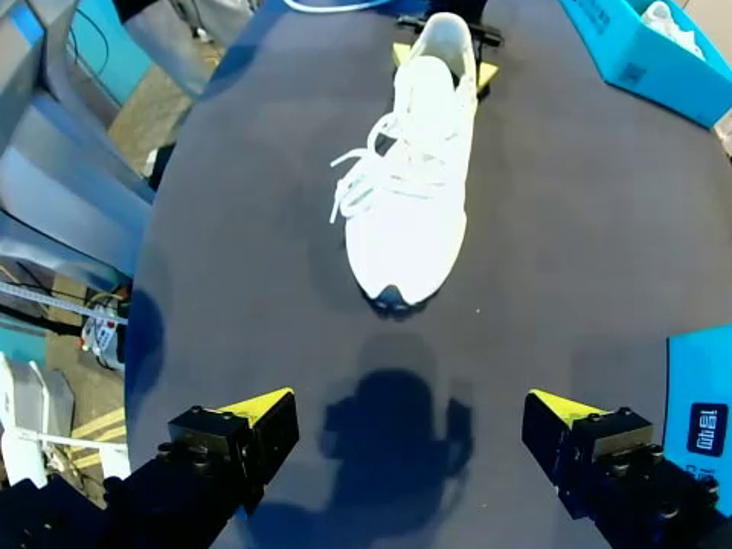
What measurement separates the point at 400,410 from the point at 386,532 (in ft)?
0.428

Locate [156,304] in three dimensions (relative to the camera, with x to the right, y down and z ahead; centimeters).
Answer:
(-24.8, 3.3, 31.8)

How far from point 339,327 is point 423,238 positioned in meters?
0.113

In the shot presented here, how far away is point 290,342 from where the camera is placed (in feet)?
0.953

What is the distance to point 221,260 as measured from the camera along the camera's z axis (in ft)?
1.053

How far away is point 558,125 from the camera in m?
0.323

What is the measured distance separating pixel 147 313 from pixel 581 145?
568 mm

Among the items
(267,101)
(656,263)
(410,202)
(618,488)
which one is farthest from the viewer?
(267,101)

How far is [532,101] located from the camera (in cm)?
33.6

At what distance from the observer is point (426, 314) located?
11.14 inches

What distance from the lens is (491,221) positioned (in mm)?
299

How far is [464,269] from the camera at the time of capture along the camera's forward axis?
290 mm

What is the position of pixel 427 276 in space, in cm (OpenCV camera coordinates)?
(4.7, 0.2, 24.2)

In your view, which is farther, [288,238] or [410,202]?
[288,238]

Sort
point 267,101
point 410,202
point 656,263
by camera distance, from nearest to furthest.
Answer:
point 410,202 < point 656,263 < point 267,101

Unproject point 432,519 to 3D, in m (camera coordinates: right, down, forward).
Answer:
(0.053, 0.229, 0.232)

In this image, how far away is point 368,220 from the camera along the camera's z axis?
244 millimetres

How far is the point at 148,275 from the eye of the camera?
0.328 metres

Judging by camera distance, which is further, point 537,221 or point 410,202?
point 537,221

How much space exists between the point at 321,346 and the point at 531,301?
7.96 inches

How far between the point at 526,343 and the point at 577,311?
65 millimetres

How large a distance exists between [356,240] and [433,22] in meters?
0.232

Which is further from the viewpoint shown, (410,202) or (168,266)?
(168,266)
